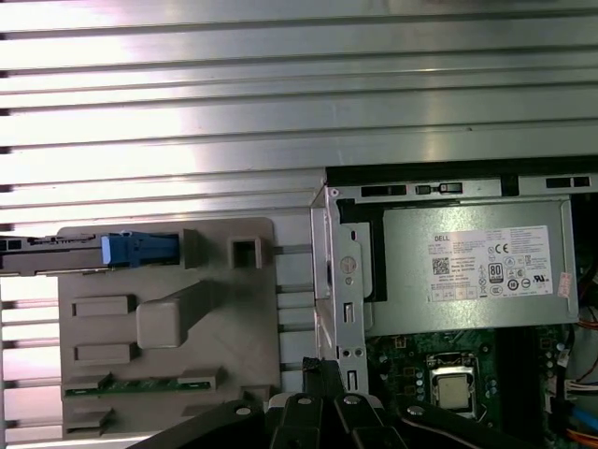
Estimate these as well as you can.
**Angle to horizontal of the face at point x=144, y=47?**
roughly 0°

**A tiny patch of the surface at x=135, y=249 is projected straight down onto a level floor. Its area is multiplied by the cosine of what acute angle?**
roughly 87°

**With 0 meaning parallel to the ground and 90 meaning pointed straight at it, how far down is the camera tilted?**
roughly 86°

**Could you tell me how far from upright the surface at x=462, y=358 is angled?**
roughly 81°

